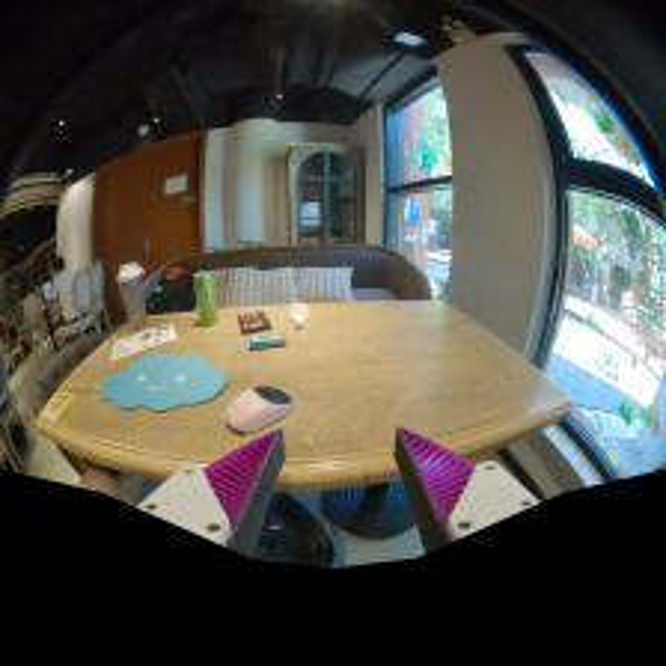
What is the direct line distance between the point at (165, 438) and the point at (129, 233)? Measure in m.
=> 3.69 metres
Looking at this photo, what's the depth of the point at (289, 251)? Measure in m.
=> 1.72 metres
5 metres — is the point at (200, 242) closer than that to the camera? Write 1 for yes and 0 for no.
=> 1
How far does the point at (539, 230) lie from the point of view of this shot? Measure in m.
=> 0.76 metres
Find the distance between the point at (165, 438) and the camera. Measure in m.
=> 0.30 metres
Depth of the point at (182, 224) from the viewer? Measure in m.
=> 2.74 metres
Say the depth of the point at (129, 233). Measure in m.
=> 2.50 metres
